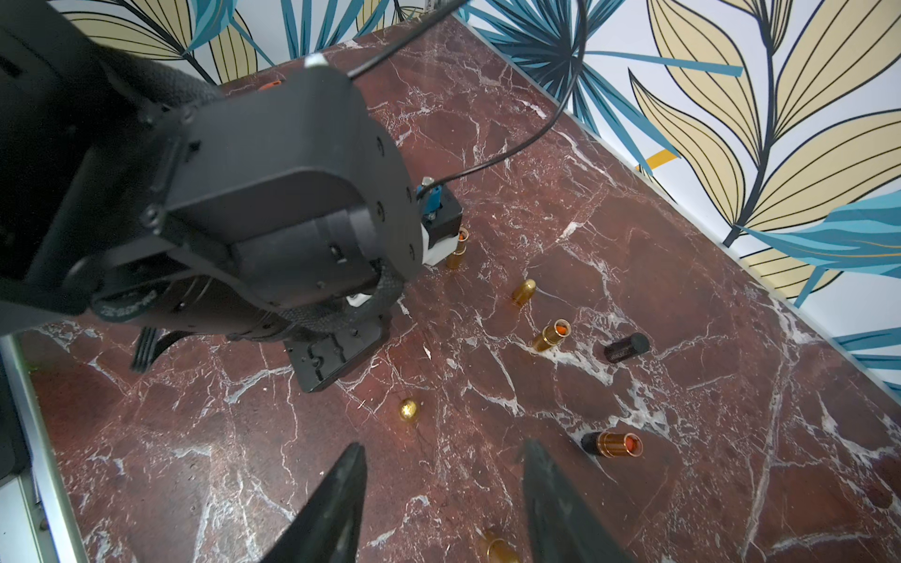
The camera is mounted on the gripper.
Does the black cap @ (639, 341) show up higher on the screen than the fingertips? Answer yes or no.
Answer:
Yes.
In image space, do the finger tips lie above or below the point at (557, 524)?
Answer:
Above.
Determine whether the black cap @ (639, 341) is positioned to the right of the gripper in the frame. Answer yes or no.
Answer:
yes
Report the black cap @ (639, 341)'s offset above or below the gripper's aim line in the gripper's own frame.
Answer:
Down by 108 millimetres.
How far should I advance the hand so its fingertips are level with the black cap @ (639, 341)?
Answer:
Approx. 198 millimetres.
